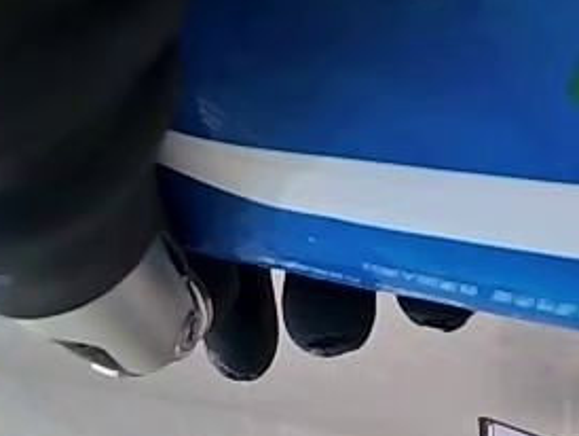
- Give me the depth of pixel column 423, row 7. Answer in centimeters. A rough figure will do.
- 7 centimeters from the camera.
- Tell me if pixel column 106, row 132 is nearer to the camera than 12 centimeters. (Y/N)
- Y
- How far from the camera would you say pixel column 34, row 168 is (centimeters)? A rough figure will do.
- 6 centimeters, roughly.
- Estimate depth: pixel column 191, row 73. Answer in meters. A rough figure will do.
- Close to 0.09 meters.
